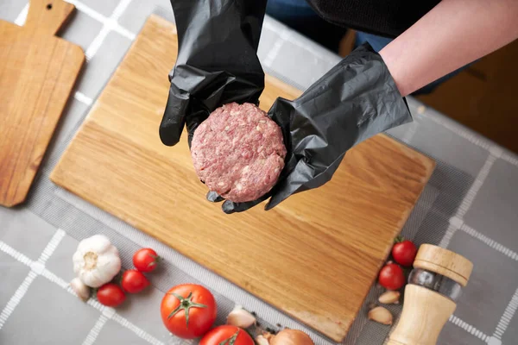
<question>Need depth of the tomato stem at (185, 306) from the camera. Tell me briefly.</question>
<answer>81.1 centimetres.</answer>
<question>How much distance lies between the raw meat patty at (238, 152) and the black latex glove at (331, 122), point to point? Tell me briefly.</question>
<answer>roughly 9.9 centimetres</answer>
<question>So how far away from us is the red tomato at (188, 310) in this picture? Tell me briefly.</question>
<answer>It's roughly 81.1 centimetres from the lens.</answer>
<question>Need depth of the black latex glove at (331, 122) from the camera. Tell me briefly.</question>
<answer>That's 70.3 centimetres.</answer>
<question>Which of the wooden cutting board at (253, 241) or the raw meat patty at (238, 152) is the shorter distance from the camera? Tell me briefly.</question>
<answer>the raw meat patty</answer>
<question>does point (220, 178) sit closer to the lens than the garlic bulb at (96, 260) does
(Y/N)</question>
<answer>Y</answer>
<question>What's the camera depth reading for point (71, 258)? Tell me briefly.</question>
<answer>87.8 centimetres or so.</answer>
